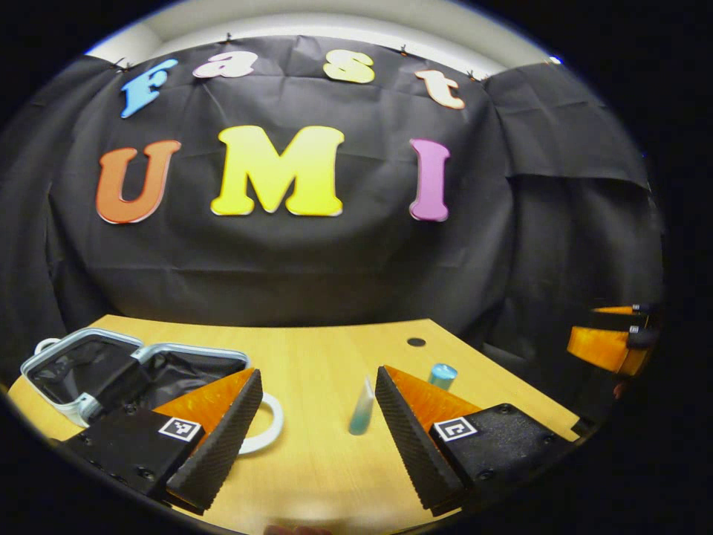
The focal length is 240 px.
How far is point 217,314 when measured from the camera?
610mm

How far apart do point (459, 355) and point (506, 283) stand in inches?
20.82

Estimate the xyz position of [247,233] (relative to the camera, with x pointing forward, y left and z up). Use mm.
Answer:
(589, 292, 106)

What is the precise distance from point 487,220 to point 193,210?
39.00 inches

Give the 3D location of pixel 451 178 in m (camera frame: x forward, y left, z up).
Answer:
(0.729, -0.337, 0.346)

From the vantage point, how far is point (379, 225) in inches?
27.28

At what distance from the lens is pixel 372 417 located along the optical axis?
32.5 cm

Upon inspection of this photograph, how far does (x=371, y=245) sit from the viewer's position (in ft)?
2.287

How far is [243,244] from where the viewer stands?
23.31 inches

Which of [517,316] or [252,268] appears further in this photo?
[517,316]

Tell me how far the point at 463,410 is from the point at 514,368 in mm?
978

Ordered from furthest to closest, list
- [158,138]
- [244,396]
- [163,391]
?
1. [158,138]
2. [163,391]
3. [244,396]

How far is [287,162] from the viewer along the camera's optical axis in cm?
57.8

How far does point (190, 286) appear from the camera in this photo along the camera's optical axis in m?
0.568

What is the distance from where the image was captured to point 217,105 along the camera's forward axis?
1.558ft

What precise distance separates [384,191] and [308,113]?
1.186 feet

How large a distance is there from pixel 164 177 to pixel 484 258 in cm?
113.5

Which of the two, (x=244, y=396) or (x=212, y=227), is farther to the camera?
(x=212, y=227)

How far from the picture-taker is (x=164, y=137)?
450 millimetres

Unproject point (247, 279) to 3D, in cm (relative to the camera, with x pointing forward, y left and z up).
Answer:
(61.6, 30.4, -3.6)

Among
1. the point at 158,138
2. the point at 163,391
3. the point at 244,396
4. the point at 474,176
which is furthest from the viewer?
the point at 474,176

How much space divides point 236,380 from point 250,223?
1.846ft
